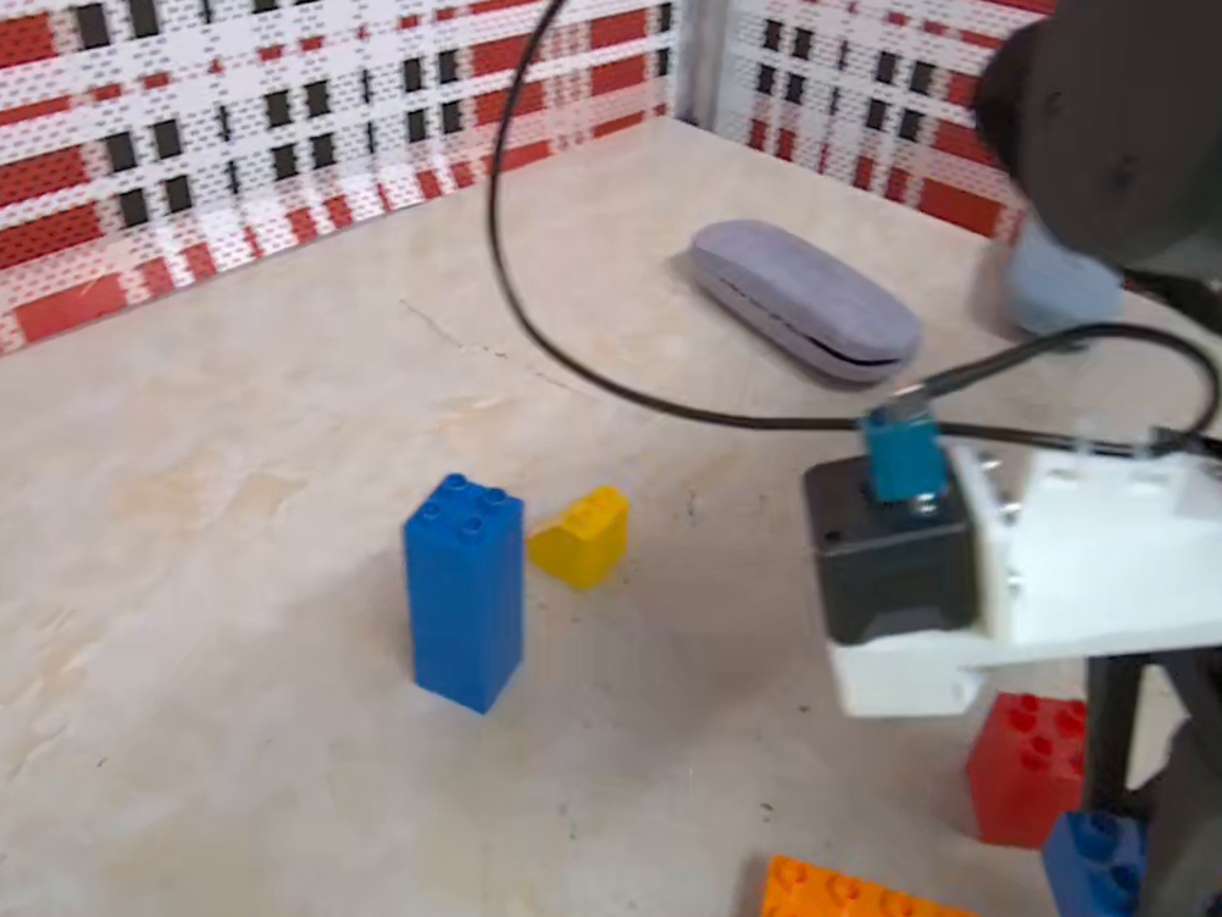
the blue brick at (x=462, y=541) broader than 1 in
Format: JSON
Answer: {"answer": true}
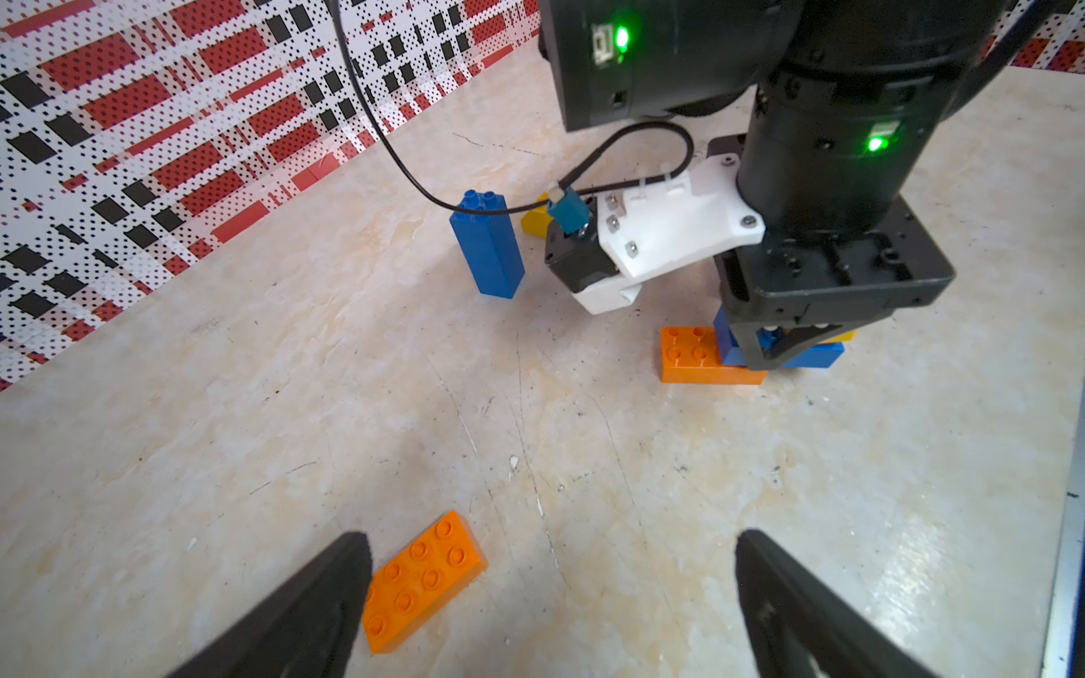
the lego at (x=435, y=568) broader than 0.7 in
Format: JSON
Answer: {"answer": true}
